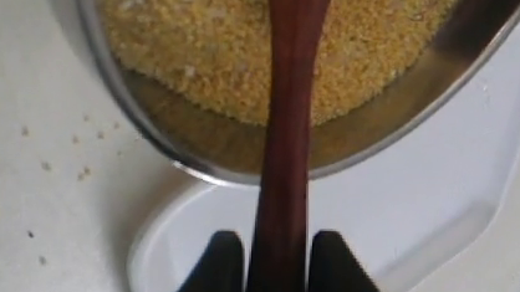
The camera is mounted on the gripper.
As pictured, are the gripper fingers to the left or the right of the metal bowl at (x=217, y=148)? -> right
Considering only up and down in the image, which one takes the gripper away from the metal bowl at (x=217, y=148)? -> down
